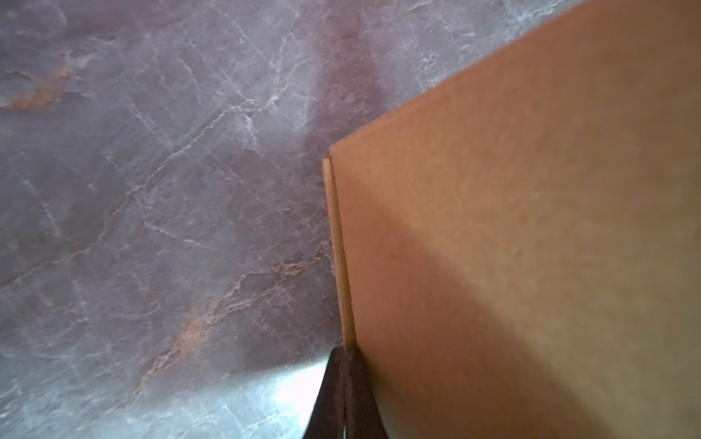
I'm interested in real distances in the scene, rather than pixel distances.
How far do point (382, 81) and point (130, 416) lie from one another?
165 mm

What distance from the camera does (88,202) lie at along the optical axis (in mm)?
94

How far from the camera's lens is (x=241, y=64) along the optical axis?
100 mm

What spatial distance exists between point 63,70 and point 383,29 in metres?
0.124

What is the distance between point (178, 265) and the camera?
10.0 centimetres

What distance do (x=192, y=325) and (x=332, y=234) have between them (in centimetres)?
6.7

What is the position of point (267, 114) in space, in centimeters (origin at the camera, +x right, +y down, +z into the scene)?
(-3.4, -4.0, 10.3)

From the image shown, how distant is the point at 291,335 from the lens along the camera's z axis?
109mm

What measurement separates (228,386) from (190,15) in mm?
140

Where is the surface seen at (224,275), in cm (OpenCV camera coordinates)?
(-5.2, 2.2, 10.3)

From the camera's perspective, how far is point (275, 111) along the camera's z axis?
103mm

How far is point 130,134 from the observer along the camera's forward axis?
95 millimetres

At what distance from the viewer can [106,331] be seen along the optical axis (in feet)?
0.319

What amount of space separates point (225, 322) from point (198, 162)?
6.2 centimetres

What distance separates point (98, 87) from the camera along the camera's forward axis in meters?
0.092

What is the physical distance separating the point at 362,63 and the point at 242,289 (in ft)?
0.336

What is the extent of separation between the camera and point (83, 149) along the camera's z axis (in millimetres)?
93

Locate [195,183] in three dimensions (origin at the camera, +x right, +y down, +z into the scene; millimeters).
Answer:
(-62, -14, 100)
